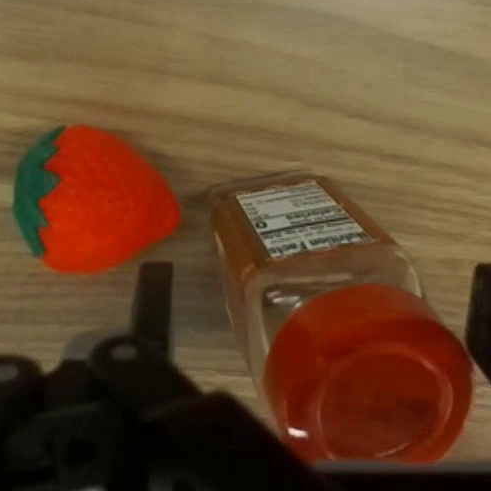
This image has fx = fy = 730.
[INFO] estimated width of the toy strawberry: 41 mm
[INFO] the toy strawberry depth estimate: 204 mm
